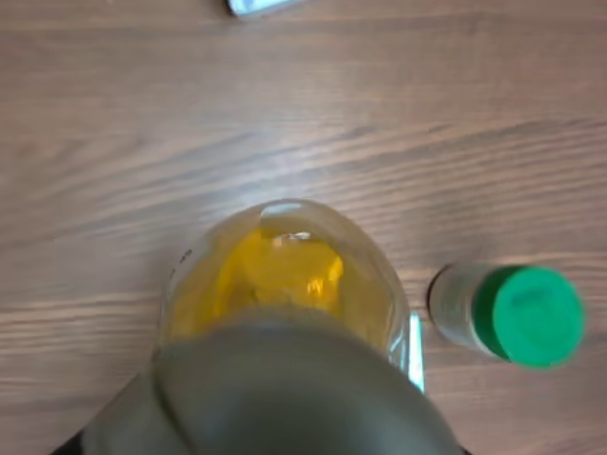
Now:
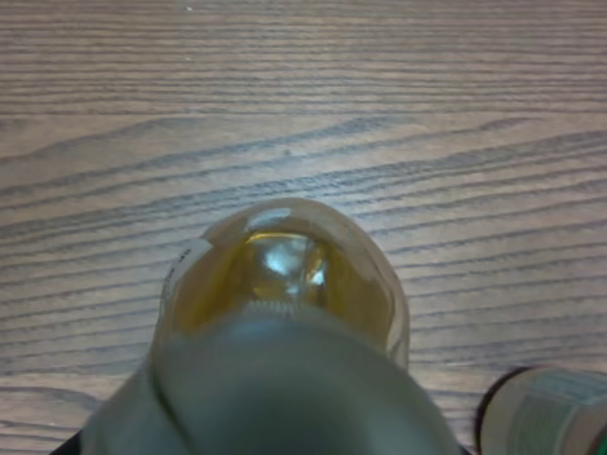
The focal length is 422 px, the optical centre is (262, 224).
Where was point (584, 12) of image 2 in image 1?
[487, 55]
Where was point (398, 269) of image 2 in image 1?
[382, 216]
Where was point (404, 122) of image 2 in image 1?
[384, 129]
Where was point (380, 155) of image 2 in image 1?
[370, 150]
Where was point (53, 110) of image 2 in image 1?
[175, 131]
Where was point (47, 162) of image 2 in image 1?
[176, 163]
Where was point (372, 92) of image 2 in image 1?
[365, 111]
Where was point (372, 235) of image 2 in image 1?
[367, 197]
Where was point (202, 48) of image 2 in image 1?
[262, 87]
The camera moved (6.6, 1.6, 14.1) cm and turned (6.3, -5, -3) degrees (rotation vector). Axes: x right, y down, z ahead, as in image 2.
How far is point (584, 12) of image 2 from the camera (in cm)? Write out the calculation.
Match in image 1: (487, 55)
Lens distortion: small
Without the rotation = (487, 55) rotated by (-6.3, 5, 3) degrees = (535, 112)
Parallax in y = 112 − 12 = 100 px
Pixels from centre = 112 − 224 = -112 px
Depth = (focal length × move down − pixels from centre × move ahead) ÷ parallax = (422 × 1.6 − (-112) × 14.1) ÷ 100 = (675.2 − (-1579.2)) ÷ 100 = 2254.4 ÷ 100 = 22.5 cm
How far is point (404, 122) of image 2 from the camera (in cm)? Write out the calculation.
Match in image 1: (384, 129)
Lens distortion: small
Without the rotation = (384, 129) rotated by (-6.3, 5, 3) degrees = (426, 182)
Parallax in y = 182 − 122 = 60 px
Pixels from centre = 182 − 224 = -42 px
Depth = (focal length × move down − pixels from centre × move ahead) ÷ parallax = (422 × 1.6 − (-42) × 14.1) ÷ 60 = (675.2 − (-592.2)) ÷ 60 = 1267.4 ÷ 60 = 21.1 cm
